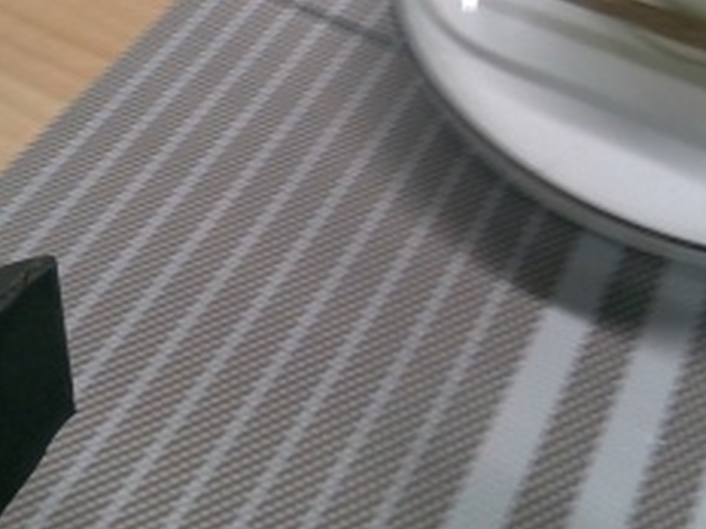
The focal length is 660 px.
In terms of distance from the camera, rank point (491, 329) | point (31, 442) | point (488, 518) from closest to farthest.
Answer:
point (31, 442) → point (488, 518) → point (491, 329)

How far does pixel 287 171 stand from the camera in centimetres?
18.6

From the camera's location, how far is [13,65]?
0.205m

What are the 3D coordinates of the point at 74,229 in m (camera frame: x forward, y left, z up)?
(0.176, 0.076, 0.010)

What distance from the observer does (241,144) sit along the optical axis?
0.624 ft

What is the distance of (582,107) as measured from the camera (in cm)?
18.9

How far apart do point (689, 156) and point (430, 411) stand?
100 millimetres

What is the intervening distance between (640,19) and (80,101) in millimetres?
160

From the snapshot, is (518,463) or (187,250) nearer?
(518,463)

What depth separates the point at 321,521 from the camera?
142mm

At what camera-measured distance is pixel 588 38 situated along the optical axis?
0.202 meters

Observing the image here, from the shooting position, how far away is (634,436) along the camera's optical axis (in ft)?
0.498

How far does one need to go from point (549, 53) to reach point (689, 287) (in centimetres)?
8.0

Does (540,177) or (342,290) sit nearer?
(540,177)

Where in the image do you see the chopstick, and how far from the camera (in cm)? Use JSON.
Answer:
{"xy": [661, 19], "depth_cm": 16.7}

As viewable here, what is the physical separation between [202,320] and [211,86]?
3.09 inches

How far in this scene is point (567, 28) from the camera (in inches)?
8.03

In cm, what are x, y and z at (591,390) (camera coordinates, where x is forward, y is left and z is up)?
(15.7, -5.5, -2.9)

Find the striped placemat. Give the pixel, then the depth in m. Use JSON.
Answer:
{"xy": [296, 329], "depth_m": 0.163}
